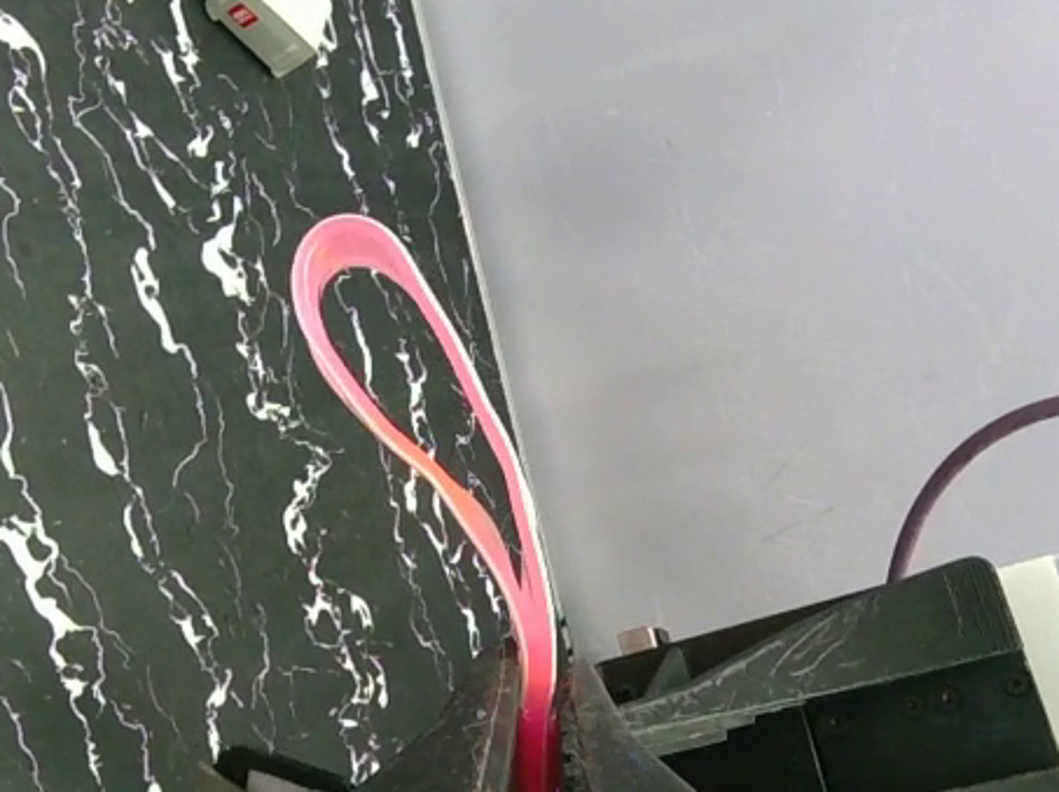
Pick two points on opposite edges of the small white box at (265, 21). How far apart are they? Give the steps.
Actual span ≈ 5.6 cm
Edges: (223, 21), (326, 21)
Span in the image = 326 − 223 = 103 px
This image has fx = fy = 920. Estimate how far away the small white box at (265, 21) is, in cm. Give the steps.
Depth = focal length × actual span ÷ span in the image = 920 × 5.6 ÷ 103 = 50.0 cm
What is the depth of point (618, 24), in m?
0.63
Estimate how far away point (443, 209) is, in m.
0.67
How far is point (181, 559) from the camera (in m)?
0.47
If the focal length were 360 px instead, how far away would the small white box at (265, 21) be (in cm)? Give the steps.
Depth = focal length × actual span ÷ span in the image = 360 × 5.6 ÷ 103 = 19.6 cm
